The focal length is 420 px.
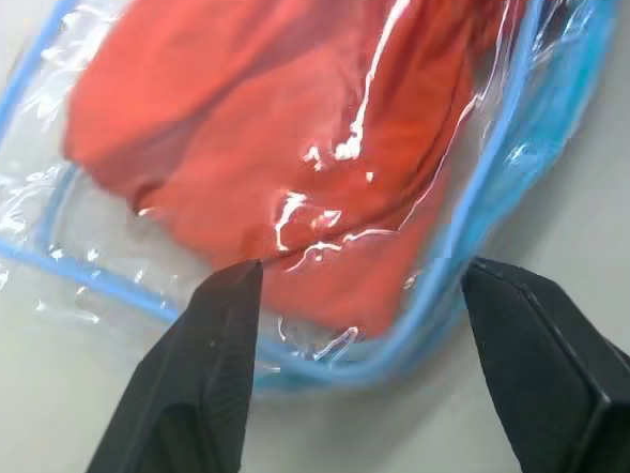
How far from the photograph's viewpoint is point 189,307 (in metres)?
0.076

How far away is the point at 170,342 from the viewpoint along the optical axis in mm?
68

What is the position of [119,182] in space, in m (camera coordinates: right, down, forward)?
(-0.074, -0.020, 0.159)

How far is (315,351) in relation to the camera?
0.112 m

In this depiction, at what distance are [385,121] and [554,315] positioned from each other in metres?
0.073

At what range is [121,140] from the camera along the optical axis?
15.4 cm

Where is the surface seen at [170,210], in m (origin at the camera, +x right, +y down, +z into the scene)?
(-0.052, -0.009, 0.151)

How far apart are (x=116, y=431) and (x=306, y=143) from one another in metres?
0.094

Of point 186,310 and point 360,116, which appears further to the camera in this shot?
point 360,116

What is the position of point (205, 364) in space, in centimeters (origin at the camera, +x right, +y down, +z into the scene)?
(-1.6, 1.9, 6.3)

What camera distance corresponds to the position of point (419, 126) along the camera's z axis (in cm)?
11.8

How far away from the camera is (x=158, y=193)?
0.505 ft

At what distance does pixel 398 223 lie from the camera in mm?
114

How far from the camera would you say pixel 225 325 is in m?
0.069

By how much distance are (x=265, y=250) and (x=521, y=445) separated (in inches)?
3.17

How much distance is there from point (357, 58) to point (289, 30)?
0.030 m

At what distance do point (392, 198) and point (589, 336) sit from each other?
61mm

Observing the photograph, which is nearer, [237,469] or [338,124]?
[237,469]

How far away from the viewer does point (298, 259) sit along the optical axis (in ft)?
0.394

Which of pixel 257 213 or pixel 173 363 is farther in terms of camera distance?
pixel 257 213
